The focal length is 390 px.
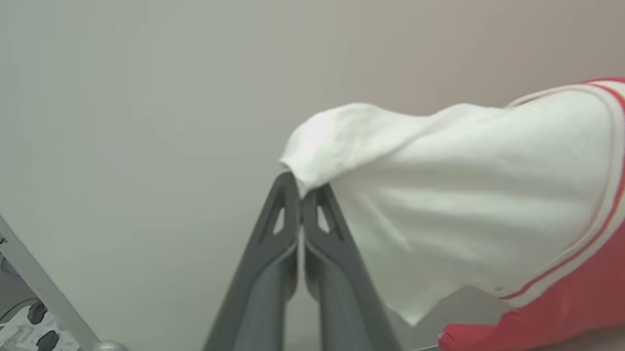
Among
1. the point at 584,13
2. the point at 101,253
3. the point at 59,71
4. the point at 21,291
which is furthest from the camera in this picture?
the point at 21,291

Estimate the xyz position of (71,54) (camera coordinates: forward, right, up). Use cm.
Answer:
(25.4, -16.9, 8.5)

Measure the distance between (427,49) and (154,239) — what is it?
289 millimetres

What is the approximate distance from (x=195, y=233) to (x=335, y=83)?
0.19m

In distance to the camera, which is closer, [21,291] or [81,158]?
[81,158]

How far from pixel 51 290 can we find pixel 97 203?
0.426 feet

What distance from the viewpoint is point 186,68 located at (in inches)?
10.74

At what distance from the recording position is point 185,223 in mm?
351

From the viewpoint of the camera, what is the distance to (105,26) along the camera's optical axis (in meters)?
0.25

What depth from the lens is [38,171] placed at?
30.0cm

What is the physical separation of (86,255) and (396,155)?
0.35 metres

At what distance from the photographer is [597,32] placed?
304 mm

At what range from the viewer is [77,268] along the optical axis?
0.36 metres

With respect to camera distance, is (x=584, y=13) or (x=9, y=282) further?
(x=9, y=282)

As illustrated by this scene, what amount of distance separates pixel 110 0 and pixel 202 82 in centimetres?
8.0

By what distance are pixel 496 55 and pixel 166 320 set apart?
1.355ft

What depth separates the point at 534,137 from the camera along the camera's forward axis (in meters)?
0.13

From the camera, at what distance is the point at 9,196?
309mm

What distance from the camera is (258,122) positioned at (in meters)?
0.30

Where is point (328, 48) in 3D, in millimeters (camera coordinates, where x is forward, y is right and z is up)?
(280, 12, 93)

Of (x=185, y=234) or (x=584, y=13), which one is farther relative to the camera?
(x=185, y=234)

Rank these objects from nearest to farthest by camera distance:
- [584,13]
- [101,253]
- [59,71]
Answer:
[59,71] < [584,13] < [101,253]

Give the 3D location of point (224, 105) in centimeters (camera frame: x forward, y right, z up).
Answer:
(29.2, -6.8, 5.4)
